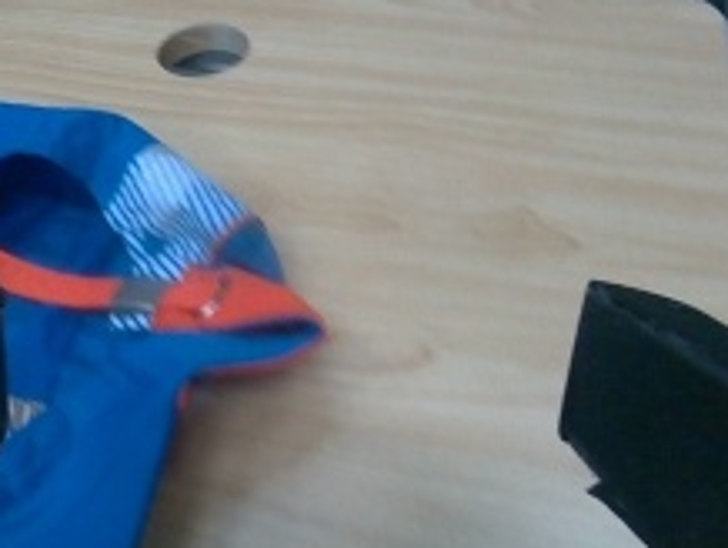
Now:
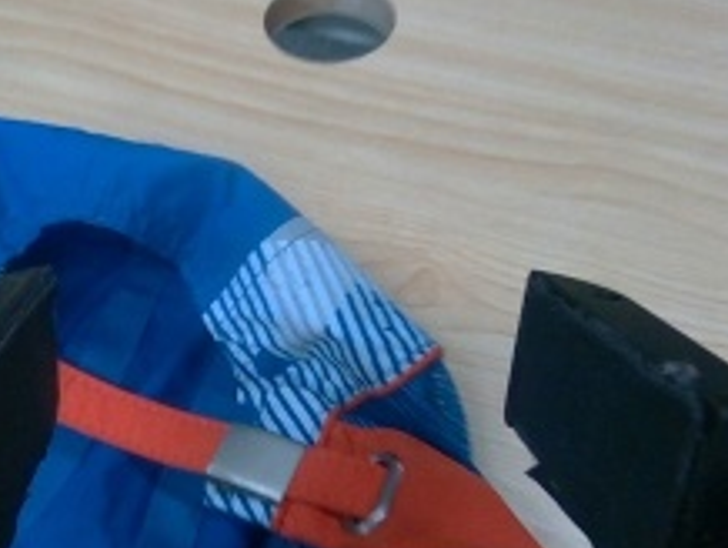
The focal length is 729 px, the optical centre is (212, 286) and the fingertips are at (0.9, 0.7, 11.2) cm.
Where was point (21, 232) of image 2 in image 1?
out of view
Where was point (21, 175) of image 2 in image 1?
out of view
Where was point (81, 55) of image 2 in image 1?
[25, 87]
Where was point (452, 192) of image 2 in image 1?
[285, 146]
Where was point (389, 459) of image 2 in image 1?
[223, 280]
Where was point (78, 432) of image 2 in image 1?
[27, 302]
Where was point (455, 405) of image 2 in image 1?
[269, 247]
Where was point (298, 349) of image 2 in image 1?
[166, 226]
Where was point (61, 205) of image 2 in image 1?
[7, 145]
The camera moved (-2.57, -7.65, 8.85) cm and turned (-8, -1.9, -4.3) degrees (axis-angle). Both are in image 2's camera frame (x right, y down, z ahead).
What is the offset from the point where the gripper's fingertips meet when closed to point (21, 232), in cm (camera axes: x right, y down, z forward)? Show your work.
In image 1: out of view, so can't triangulate
Depth ≈ 18.6 cm
Right of the camera = (x - centre x) × depth / focal length = (21 - 212) × 18.6 / 729 = -4.9 cm
Down from the camera = (y - centre y) × depth / focal length = (232 - 286) × 18.6 / 729 = -1.4 cm
From the fingertips = (right, down, depth) - fingertips = (-4.9, -1.4, 18.6) - (0.9, 0.7, 11.2) = (-5.8, -2.1, 7.4) cm
Would closing now pinch that exact spot? no
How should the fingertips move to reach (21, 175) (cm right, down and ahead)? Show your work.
In image 1: out of view, so can't triangulate
Depth ≈ 18.5 cm
Right of the camera = (x - centre x) × depth / focal length = (21 - 212) × 18.5 / 729 = -4.8 cm
Down from the camera = (y - centre y) × depth / focal length = (175 - 286) × 18.5 / 729 = -2.8 cm
From the fingertips = (right, down, depth) - fingertips = (-4.8, -2.8, 18.5) - (0.9, 0.7, 11.2) = (-5.7, -3.5, 7.3) cm
Would closing now pinch that exact spot? no
